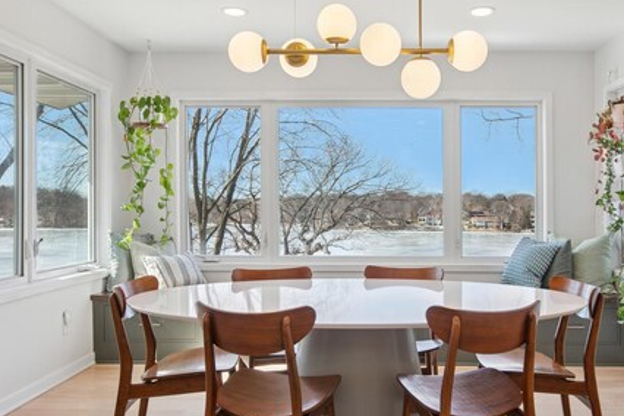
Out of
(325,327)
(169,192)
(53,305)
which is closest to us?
(325,327)

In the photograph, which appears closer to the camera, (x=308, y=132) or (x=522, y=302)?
(x=522, y=302)

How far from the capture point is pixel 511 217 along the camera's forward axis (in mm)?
4792

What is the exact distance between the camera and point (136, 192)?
465cm

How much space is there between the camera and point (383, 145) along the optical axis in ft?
16.1

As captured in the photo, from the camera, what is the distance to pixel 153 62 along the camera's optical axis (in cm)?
497

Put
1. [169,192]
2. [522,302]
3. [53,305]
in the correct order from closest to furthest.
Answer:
[522,302], [53,305], [169,192]

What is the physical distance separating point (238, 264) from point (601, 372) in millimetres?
2860

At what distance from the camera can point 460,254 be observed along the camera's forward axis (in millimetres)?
4810

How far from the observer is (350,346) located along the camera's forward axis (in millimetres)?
2383

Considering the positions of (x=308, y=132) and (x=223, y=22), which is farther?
(x=308, y=132)

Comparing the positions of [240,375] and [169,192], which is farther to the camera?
[169,192]

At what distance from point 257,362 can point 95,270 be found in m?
2.01

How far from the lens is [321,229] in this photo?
4948 millimetres

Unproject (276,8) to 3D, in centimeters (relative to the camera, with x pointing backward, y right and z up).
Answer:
(-383, -22, 127)

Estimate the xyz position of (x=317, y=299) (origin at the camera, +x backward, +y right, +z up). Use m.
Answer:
(-2.43, 0.02, -0.38)

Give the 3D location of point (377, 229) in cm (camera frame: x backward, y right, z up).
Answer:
(-492, 55, -18)

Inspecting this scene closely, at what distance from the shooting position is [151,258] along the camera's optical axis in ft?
14.2

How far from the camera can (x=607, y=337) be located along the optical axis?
13.3ft

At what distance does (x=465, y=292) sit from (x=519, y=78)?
2753 mm

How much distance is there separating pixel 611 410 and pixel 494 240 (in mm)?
1857

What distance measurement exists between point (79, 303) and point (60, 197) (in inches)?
29.5

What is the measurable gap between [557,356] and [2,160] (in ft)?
10.3
